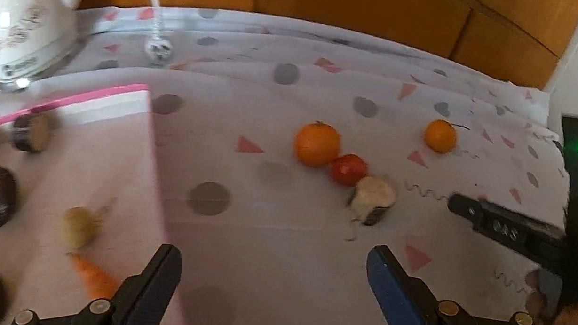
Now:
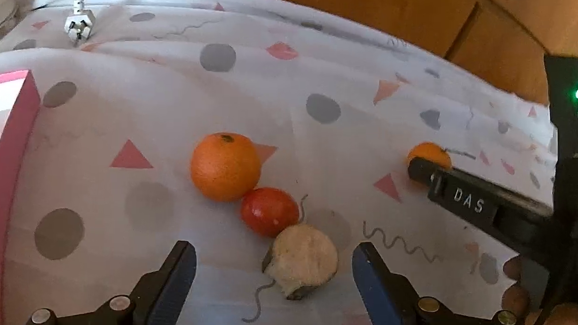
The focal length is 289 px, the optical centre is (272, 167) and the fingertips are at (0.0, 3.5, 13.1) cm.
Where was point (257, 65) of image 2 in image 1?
[315, 78]
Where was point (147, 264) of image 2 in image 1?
[284, 211]
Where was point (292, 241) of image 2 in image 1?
[367, 185]
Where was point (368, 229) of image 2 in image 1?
[409, 185]
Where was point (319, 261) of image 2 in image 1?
[385, 196]
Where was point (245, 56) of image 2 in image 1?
[306, 72]
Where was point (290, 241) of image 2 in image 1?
[366, 185]
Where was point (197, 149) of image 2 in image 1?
[299, 134]
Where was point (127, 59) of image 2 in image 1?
[218, 76]
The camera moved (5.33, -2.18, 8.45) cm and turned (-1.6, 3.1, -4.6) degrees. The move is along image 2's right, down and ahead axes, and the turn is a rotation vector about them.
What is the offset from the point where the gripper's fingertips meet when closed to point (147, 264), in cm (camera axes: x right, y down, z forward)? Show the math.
In image 1: (284, 211)
Lens distortion: too large to triangulate
Depth by eye ≈ 12.5 cm
Right of the camera ≈ -6.1 cm
Down from the camera ≈ 4.7 cm
Offset = (right, down, depth) − fingertips = (-6.1, 4.7, 12.5) − (0.0, 3.5, 13.1) = (-6.1, 1.2, -0.6) cm
Between the fingers? no
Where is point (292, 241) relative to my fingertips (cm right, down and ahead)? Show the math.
In image 1: (367, 185)
Lens distortion: too large to triangulate
Depth by eye ≈ 13.5 cm
Right of the camera = (x − centre x) × depth / focal length = (292 − 272) × 13.5 / 289 = 0.9 cm
Down from the camera = (y − centre y) × depth / focal length = (241 − 167) × 13.5 / 289 = 3.5 cm
Offset = (right, down, depth) − fingertips = (0.9, 3.5, 13.5) − (0.0, 3.5, 13.1) = (0.9, 0.0, 0.4) cm
Between the fingers? yes
